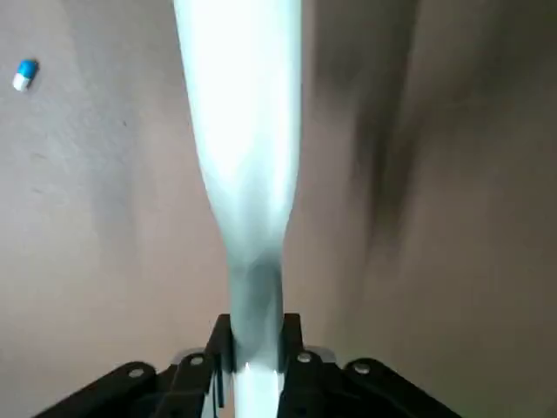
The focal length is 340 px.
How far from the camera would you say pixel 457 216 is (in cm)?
28.6

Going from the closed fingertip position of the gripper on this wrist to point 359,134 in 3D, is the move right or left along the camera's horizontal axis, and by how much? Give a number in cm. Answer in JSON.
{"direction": "right", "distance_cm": 6.8}

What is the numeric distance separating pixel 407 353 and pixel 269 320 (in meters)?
0.29

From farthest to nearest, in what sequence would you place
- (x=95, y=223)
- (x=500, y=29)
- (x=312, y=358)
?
(x=95, y=223) > (x=500, y=29) > (x=312, y=358)

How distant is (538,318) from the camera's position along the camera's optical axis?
0.35 m

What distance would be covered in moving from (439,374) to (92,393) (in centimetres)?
39.0

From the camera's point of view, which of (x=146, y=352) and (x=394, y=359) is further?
(x=394, y=359)

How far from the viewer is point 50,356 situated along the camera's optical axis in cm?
33.5

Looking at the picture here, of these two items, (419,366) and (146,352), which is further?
(419,366)

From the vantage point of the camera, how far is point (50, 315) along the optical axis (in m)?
0.31

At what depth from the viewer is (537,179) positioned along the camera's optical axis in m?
0.28

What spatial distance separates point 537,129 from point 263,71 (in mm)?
251

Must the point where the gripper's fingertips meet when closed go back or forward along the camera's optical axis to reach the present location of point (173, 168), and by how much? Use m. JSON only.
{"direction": "forward", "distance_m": 0.100}

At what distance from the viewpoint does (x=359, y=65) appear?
229mm

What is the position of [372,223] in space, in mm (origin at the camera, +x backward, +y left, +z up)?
(-285, -78, -11)

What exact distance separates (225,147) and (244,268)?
1.82 inches

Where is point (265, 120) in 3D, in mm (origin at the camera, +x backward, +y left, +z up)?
(-113, 5, 30)

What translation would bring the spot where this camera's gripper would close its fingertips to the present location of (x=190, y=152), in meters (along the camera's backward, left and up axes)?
(-0.095, 0.058, 0.098)

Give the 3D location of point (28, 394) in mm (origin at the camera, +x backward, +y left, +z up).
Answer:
(-356, 267, -195)

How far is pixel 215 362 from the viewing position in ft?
0.37

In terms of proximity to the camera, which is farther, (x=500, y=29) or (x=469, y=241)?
(x=469, y=241)

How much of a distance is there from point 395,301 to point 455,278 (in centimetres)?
6.0

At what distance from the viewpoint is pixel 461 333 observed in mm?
349

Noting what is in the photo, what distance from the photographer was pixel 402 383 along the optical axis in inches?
3.70

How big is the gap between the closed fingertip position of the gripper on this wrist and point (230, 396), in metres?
0.25

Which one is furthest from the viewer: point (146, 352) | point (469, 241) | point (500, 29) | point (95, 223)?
point (146, 352)

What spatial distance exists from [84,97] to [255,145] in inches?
7.05
